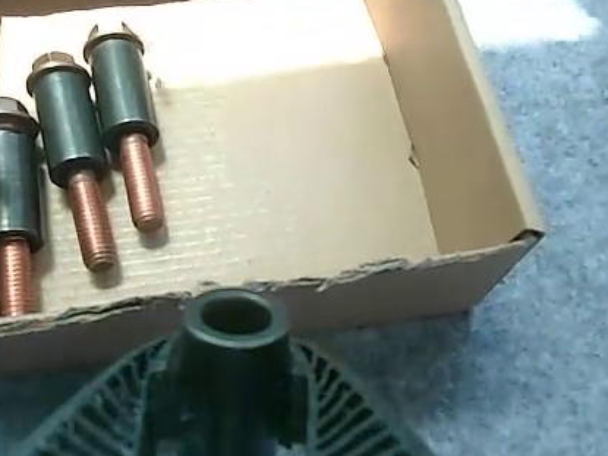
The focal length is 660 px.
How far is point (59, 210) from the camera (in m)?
0.208
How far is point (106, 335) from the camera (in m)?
0.158
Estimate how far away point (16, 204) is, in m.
0.190
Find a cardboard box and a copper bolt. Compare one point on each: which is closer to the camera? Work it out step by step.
Cardboard box: pixel (340, 169), depth ≈ 22.1 cm
Copper bolt: pixel (90, 210), depth ≈ 19.6 cm
Comparison: 19.6 < 22.1
Closer: copper bolt
